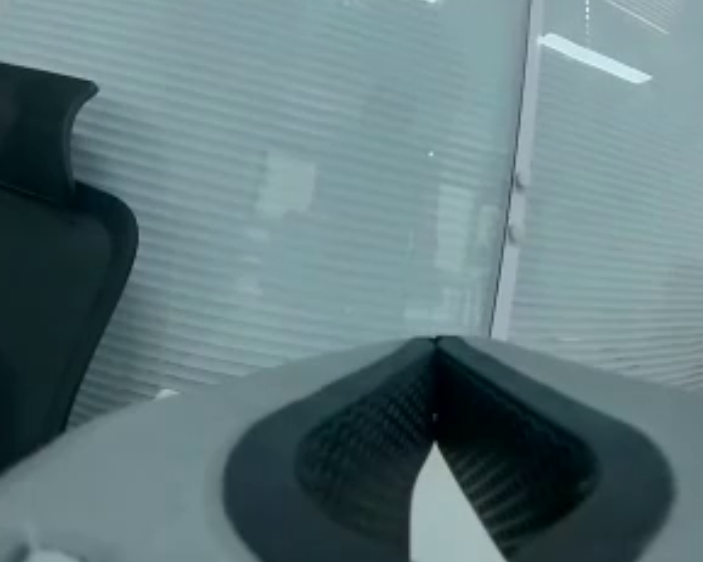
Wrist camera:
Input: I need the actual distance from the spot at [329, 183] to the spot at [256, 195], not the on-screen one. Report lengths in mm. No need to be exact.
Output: 119 millimetres
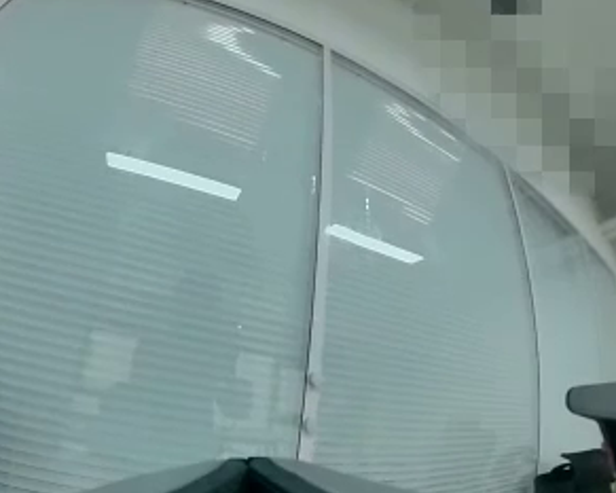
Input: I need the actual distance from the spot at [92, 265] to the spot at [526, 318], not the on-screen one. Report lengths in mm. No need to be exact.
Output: 1517 millimetres
